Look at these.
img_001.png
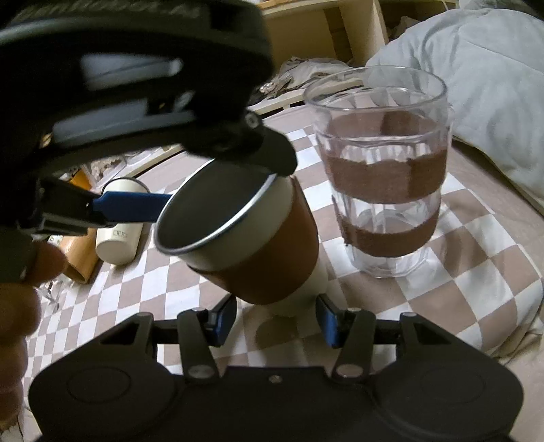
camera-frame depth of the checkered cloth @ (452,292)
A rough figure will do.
Roughly 0.15 m.
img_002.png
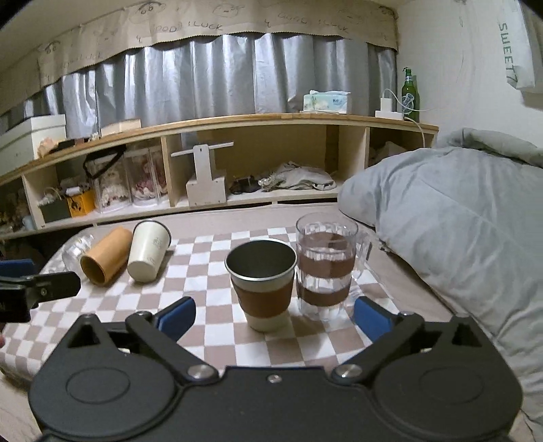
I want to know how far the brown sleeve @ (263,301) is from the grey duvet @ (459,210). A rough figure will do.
Roughly 0.43 m.
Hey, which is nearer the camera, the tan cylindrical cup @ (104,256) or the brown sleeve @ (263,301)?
The brown sleeve.
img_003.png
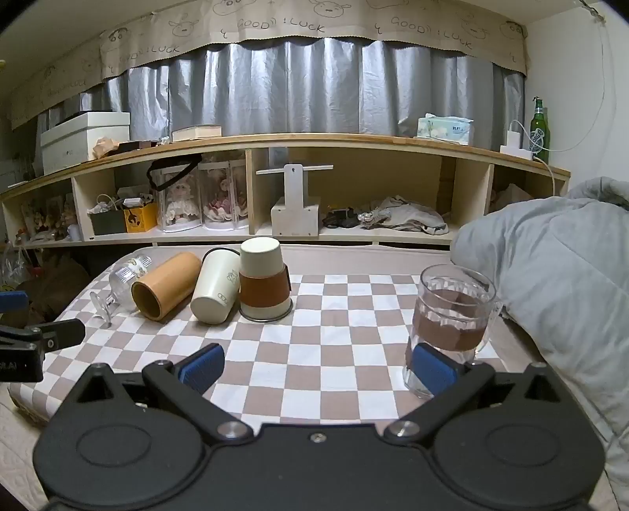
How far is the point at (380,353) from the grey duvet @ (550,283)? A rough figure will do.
Roughly 0.35 m.
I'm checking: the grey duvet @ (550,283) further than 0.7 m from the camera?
No.
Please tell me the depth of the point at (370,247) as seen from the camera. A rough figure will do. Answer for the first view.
Roughly 0.15 m.
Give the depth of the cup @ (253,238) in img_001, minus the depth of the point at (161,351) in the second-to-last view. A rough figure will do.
0.03 m.
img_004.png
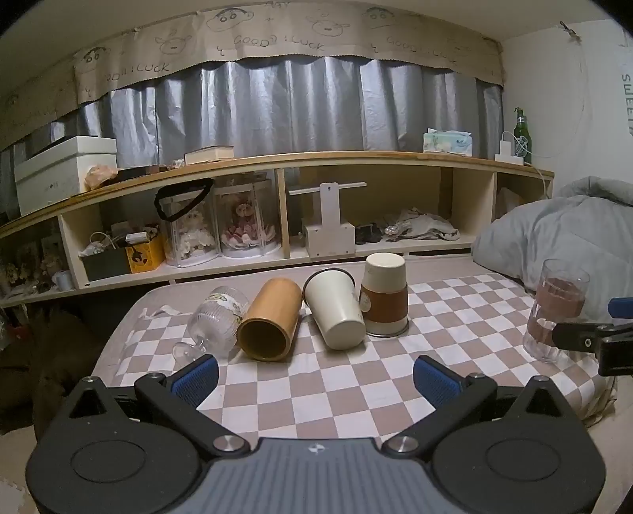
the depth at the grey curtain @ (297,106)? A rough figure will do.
Roughly 0.93 m.
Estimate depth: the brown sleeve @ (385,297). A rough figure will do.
Roughly 0.40 m.
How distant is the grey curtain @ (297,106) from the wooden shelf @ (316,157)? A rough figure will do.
Roughly 0.39 m.
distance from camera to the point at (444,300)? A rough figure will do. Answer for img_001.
Roughly 0.15 m.
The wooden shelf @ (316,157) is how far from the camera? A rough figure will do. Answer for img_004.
Roughly 0.71 m.
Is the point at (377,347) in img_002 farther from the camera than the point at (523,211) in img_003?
No.
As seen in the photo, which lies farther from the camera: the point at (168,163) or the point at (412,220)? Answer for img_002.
The point at (168,163).
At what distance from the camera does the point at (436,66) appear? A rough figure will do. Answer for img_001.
Roughly 0.32 m.
